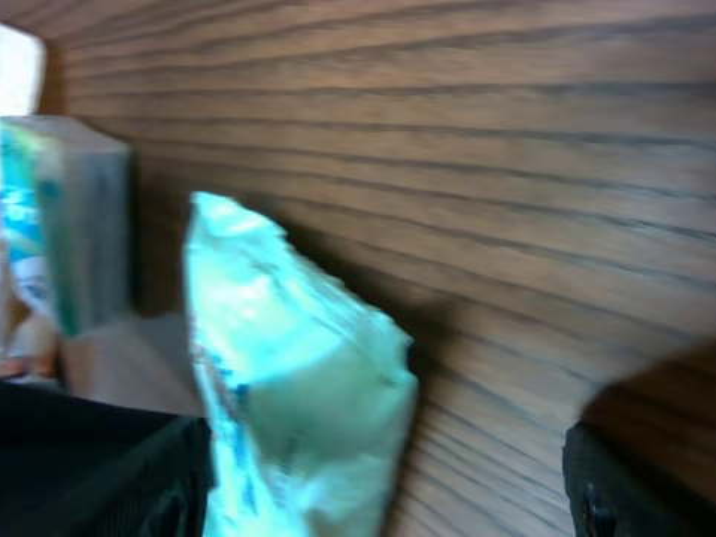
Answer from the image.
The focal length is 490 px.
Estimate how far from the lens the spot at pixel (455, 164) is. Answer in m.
The spot at pixel (455, 164) sits about 0.099 meters away.
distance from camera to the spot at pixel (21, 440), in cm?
It's about 13.7 centimeters away.
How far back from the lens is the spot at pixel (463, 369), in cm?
That's 10.8 centimeters.
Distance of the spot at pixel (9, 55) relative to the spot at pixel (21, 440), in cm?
About 15.3 centimeters apart.
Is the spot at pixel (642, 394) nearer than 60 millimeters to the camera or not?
No.
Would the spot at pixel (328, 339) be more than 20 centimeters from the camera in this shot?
No.
